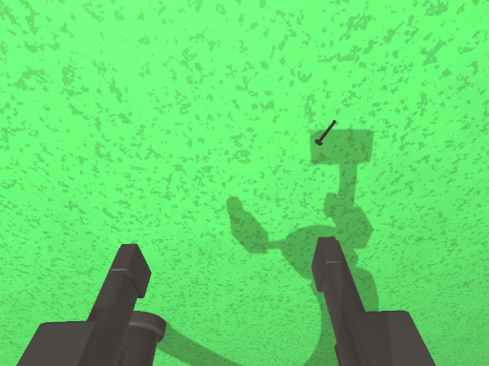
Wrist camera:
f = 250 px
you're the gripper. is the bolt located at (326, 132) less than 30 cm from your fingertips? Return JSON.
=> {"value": true}
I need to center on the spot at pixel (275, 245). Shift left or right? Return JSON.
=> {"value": "right"}
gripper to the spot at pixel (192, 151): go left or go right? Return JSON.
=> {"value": "left"}
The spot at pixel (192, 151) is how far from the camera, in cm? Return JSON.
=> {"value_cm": 22.2}
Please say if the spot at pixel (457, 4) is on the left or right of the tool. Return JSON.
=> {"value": "right"}
